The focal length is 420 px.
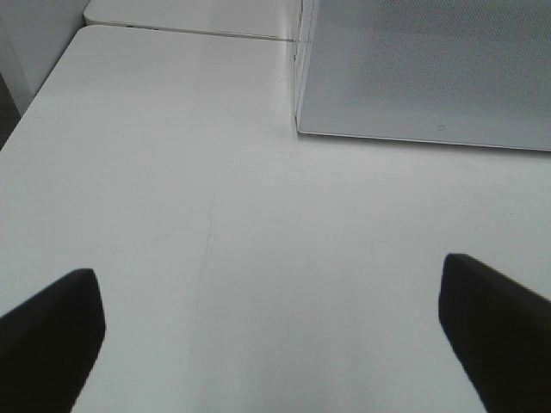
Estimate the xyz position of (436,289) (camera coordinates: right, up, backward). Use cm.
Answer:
(15.9, -10.0, -42.1)

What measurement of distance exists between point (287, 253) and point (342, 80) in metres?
0.202

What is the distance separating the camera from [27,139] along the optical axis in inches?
20.43

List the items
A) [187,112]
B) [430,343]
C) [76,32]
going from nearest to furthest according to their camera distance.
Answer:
[430,343], [187,112], [76,32]

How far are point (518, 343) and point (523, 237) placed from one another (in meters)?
0.439

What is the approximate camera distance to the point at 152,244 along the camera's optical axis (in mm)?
434

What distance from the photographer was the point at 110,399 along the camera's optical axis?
0.340 m

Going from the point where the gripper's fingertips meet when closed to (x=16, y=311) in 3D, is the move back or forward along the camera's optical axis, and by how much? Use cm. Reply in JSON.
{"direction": "back", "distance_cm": 2.7}

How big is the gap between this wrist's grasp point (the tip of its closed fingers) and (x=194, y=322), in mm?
288

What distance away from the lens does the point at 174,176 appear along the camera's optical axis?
0.496 metres

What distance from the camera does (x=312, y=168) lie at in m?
0.518

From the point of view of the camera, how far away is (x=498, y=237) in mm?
466

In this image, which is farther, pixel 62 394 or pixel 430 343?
pixel 430 343

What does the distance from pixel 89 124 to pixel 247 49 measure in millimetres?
273

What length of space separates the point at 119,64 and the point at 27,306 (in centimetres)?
60.1

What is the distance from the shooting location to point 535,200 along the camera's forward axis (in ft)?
1.652

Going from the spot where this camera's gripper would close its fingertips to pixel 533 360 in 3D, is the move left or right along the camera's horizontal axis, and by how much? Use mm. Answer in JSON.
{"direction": "right", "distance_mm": 51}

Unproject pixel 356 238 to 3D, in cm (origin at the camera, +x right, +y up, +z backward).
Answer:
(8.9, -5.4, -45.4)

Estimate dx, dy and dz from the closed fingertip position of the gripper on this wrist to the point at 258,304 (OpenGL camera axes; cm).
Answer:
(-1.4, -7.8, -27.9)

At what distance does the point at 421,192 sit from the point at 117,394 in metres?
0.374

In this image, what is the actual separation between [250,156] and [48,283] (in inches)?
10.01

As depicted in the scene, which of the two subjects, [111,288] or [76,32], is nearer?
[111,288]

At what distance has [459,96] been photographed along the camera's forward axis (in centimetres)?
49.2

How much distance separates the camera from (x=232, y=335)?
14.89 inches

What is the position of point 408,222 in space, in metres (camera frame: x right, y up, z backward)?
(0.149, -0.038, -0.471)

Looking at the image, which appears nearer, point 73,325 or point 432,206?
point 73,325

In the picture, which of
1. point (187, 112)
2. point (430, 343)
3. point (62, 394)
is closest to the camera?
point (62, 394)
